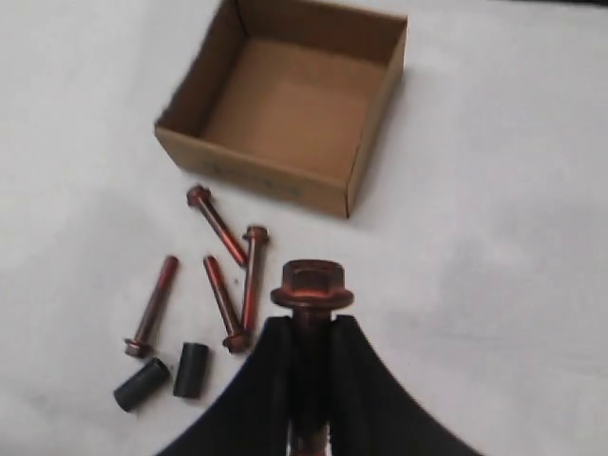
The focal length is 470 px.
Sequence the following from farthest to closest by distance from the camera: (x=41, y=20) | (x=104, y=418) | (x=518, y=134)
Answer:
1. (x=41, y=20)
2. (x=518, y=134)
3. (x=104, y=418)

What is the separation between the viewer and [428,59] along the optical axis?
387mm

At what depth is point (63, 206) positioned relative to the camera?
0.37 metres

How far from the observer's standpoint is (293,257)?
13.23 inches

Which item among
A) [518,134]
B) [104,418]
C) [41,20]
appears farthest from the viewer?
[41,20]

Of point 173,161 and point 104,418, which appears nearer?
point 104,418

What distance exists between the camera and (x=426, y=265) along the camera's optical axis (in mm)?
327

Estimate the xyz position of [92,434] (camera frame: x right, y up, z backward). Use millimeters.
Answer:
(-141, -148, -305)

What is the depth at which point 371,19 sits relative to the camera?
1.148 ft

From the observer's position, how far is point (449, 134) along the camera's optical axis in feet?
1.19

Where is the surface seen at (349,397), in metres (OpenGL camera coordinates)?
(0.007, -0.031, -0.077)

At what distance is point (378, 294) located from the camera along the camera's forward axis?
1.057ft

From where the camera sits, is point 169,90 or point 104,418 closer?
point 104,418

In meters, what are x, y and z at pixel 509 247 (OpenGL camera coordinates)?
(0.140, -0.028, -0.327)

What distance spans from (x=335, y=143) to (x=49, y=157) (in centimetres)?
23.3

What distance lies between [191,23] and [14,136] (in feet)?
0.58

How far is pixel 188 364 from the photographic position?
29.8 cm

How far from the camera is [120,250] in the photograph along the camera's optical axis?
349 millimetres

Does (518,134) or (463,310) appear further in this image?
(518,134)

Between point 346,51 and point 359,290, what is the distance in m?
0.20

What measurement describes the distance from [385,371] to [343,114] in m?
0.30

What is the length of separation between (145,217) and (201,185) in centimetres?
4.8

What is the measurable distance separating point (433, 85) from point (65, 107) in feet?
1.01
